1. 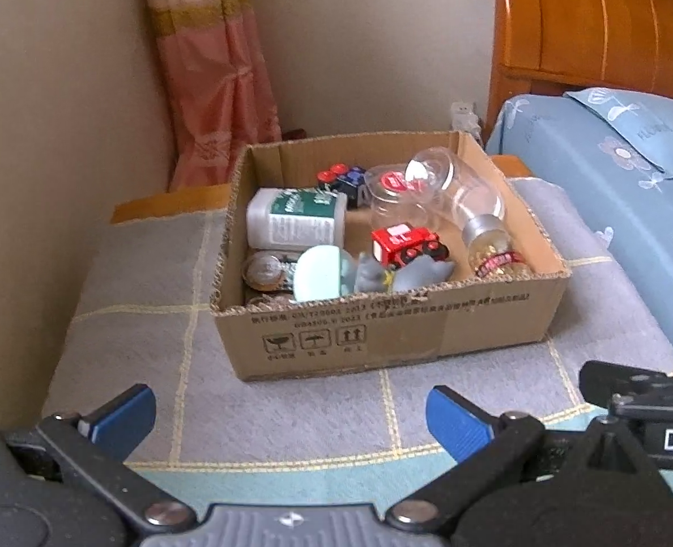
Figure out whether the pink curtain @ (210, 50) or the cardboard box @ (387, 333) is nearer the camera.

the cardboard box

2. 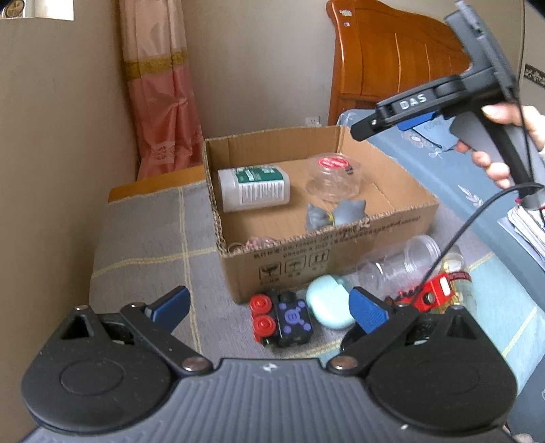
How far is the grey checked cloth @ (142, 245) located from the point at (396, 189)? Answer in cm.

34.9 centimetres

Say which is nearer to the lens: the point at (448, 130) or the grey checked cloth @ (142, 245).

the grey checked cloth @ (142, 245)

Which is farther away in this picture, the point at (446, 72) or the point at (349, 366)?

the point at (446, 72)

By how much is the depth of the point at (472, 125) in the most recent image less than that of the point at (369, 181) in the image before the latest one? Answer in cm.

23.3 centimetres

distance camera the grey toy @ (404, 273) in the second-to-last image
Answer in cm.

30.8 centimetres

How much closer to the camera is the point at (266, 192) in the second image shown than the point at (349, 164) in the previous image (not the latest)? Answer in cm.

16.2 centimetres

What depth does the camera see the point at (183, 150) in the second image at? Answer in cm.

84.7 centimetres

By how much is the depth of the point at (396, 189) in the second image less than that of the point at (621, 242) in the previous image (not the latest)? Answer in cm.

35.4 centimetres

